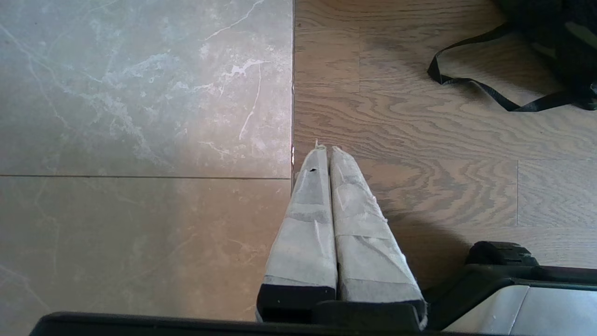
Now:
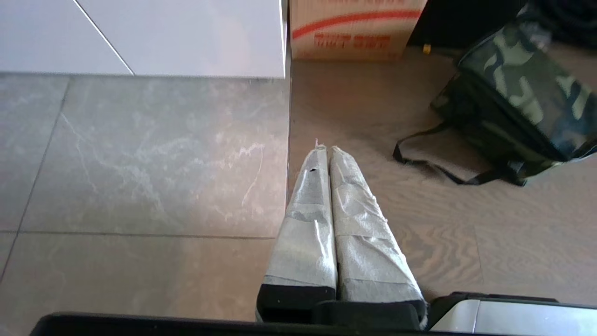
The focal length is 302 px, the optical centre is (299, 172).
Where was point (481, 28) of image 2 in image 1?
out of view
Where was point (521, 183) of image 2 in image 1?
[592, 107]
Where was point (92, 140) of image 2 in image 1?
[47, 61]
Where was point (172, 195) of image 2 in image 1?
[156, 129]
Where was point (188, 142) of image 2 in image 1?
[166, 59]
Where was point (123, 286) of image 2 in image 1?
[120, 231]
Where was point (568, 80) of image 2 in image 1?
out of view
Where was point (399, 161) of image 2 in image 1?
[435, 80]
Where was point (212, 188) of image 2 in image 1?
[202, 120]
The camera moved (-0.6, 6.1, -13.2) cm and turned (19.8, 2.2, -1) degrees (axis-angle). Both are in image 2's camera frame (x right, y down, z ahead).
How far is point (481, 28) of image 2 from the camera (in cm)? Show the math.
In image 1: out of view, so can't triangulate
Estimated depth ≈ 79.2 cm
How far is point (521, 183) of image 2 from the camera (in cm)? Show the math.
In image 1: (592, 107)
Lens distortion: small
With the camera's turn undone = (592, 107) rotated by (-19.8, -2.2, 1) degrees = (568, 218)
Disparity in x = 568 − 521 = 47 px
Pixels from centre = 568 − 299 = 269 px
Depth = (focal length × move right − pixels from centre × move ahead) / disparity = (302 × (-0.6) − 269 × (-13.2)) / 47 = (-181.2 − (-3550.8)) / 47 = 3369.6 / 47 = 71.7 cm
